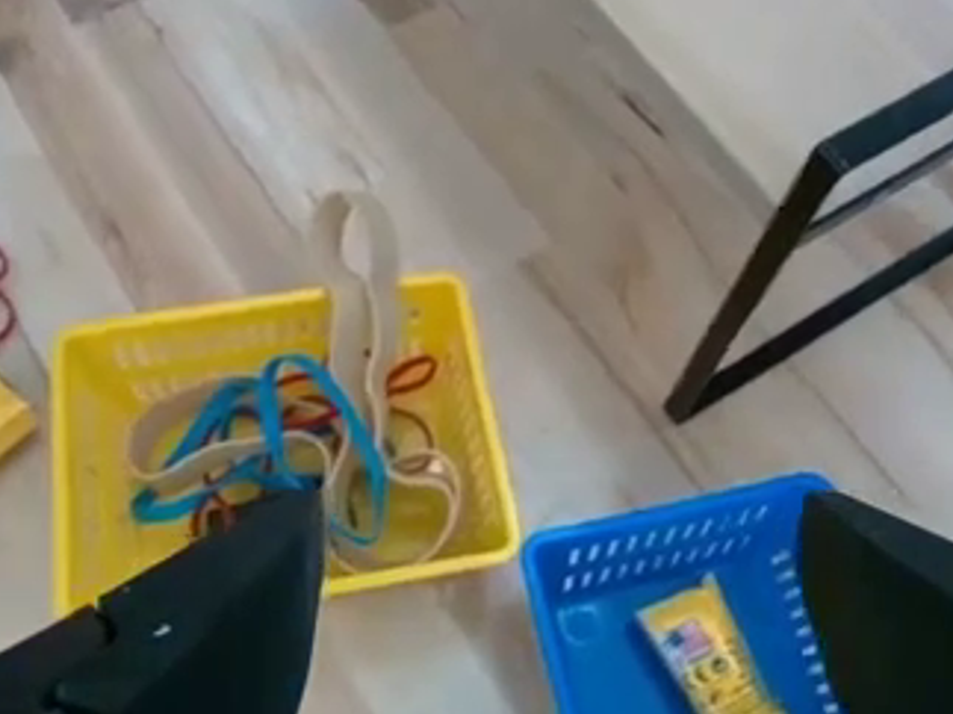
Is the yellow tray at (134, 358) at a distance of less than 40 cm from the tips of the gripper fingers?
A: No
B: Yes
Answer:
B: Yes
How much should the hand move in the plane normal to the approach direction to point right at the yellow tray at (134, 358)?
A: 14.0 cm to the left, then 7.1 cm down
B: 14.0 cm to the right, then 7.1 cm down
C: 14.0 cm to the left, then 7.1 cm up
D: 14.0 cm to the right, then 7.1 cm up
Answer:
A: 14.0 cm to the left, then 7.1 cm down
